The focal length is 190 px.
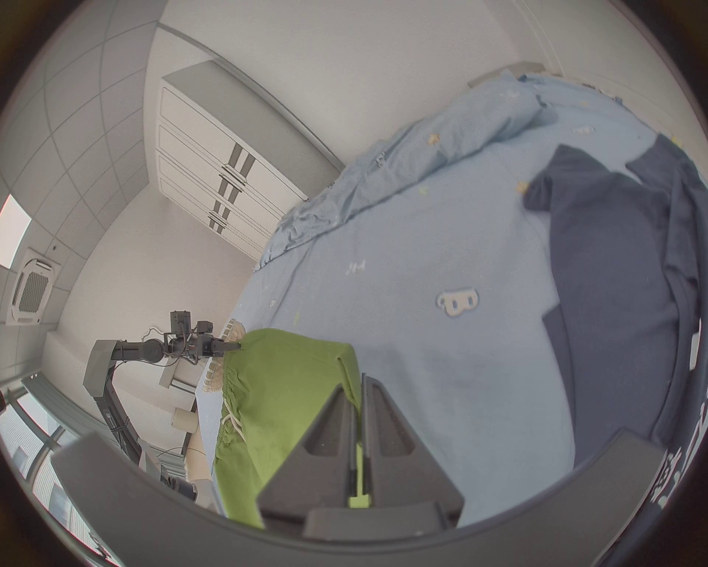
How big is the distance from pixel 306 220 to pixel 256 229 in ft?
4.393

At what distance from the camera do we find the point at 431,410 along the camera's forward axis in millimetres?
162

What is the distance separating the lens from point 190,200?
5.292 feet

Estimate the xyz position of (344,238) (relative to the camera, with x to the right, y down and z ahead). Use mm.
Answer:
(-25, -126, 523)

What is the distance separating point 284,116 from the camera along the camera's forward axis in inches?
46.21

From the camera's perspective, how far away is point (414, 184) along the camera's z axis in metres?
0.428

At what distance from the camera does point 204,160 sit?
112.4 centimetres

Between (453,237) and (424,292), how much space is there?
0.097m

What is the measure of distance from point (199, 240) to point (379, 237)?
269.2cm

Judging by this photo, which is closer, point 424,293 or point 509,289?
point 509,289

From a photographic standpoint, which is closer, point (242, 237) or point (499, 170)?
point (499, 170)

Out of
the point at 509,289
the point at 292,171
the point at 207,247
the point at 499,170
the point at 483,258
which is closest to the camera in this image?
the point at 509,289

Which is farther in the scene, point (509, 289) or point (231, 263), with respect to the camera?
point (231, 263)

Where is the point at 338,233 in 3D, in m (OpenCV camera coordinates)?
(-0.044, -0.155, 0.574)

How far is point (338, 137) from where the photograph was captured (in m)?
1.288

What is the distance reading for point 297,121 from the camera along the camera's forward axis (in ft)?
3.938

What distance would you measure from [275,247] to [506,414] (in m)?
1.083

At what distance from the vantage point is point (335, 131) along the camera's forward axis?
125.0cm

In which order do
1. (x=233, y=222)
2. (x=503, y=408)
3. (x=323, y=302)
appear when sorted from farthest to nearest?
(x=233, y=222)
(x=323, y=302)
(x=503, y=408)

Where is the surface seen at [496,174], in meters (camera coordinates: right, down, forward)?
(0.249, -0.191, 0.255)

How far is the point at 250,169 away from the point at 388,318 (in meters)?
1.469

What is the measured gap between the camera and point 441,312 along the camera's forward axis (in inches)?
8.53

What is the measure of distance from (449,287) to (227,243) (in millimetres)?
2748
